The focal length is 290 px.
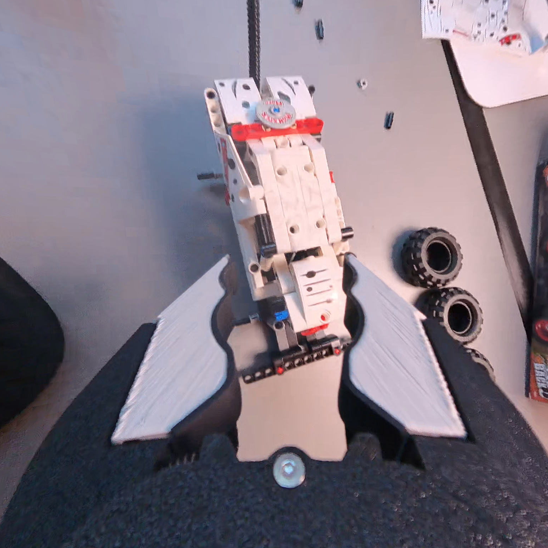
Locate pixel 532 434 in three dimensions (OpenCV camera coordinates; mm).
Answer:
(56, 35, 57)

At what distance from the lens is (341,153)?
0.27 m

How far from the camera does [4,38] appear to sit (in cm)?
22.2

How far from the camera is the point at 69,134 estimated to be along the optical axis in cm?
22.3

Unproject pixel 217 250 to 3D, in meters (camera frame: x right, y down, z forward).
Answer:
(-0.044, -0.017, 0.234)

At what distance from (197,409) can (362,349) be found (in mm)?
46

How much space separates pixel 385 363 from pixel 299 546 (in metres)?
0.05

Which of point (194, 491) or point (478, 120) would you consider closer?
point (194, 491)

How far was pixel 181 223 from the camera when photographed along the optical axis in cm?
23.1

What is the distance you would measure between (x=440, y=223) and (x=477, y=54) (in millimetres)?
200

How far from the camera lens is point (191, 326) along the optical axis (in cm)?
9.1

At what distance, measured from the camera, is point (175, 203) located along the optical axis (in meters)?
0.23

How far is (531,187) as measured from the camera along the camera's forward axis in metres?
0.31

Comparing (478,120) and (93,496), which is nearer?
(93,496)

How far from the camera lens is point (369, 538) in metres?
0.04

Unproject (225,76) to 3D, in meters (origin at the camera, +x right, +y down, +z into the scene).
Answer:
(-0.040, -0.165, 0.253)

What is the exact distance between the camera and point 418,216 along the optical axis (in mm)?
276

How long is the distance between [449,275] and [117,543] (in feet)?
0.89

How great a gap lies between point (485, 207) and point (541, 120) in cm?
14.4

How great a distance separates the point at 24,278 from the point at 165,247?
3.54 inches
